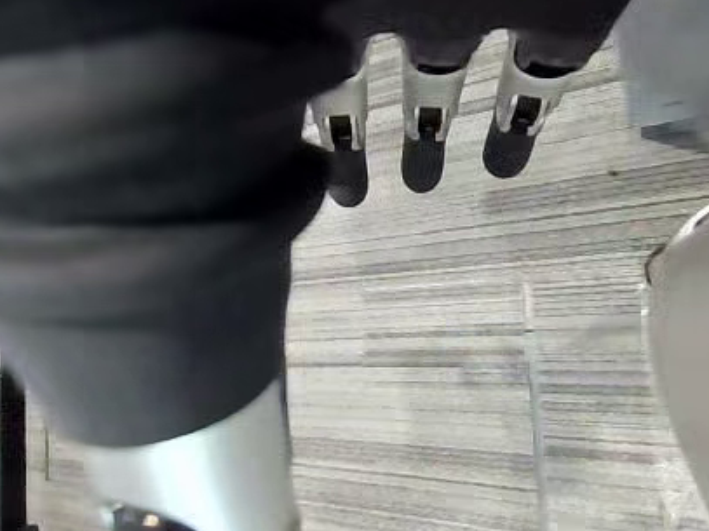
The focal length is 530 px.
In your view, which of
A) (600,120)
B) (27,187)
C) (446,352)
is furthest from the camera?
(446,352)

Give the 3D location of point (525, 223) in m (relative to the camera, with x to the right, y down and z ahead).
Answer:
(0.198, -0.048, 0.594)

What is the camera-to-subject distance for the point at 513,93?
0.452 ft

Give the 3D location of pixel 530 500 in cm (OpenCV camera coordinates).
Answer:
(20.0, 26.6, 60.3)

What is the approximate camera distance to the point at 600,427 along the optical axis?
56.0 centimetres

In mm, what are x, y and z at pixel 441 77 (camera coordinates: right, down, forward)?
(24, -51, 139)

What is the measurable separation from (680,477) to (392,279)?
38.0cm

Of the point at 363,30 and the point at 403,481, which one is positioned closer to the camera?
the point at 363,30

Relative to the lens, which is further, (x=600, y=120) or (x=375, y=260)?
(x=375, y=260)

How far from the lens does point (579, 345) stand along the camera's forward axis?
1.867 feet

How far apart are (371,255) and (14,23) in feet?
2.191

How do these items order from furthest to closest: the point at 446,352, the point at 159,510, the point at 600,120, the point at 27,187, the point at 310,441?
the point at 310,441
the point at 446,352
the point at 600,120
the point at 159,510
the point at 27,187

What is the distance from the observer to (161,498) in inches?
2.53

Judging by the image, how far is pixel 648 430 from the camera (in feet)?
1.758

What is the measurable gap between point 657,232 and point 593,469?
26.4 cm

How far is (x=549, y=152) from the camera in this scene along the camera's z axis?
22.72 inches

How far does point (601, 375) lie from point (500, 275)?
152 millimetres

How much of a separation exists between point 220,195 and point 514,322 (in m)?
0.595

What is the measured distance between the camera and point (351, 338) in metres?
0.725

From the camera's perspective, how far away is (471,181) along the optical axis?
0.627m

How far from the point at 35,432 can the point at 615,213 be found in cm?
110.1

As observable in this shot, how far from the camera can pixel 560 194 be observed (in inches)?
22.56

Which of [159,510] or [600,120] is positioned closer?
[159,510]
